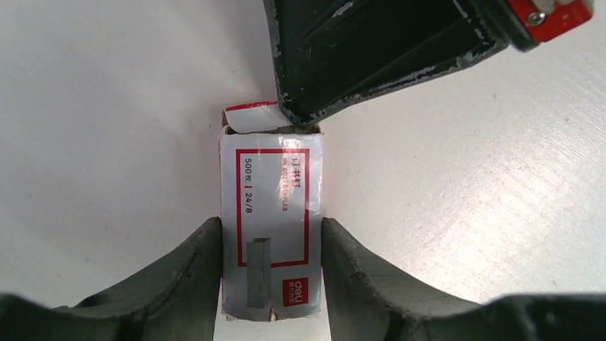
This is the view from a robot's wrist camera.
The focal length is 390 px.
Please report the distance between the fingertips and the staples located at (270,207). About 0.018 m.
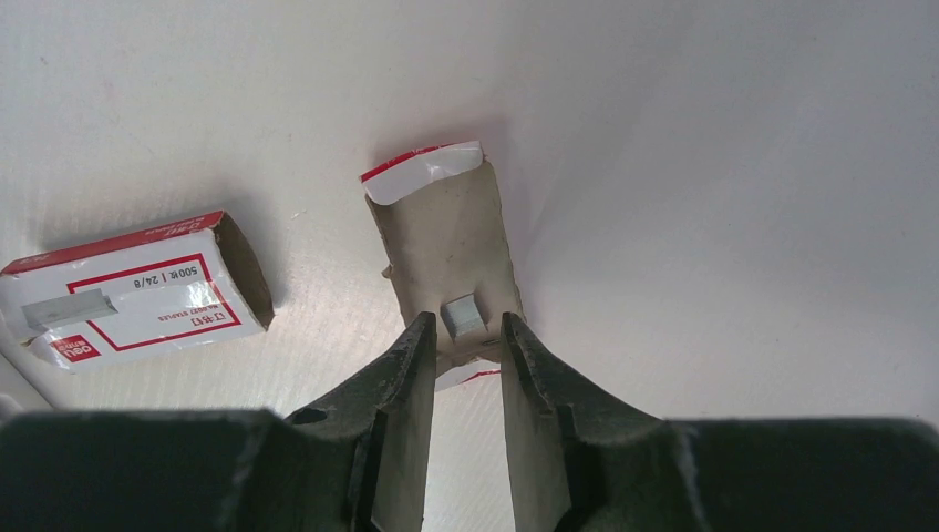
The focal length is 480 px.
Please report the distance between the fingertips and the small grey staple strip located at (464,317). About 0.007 m.
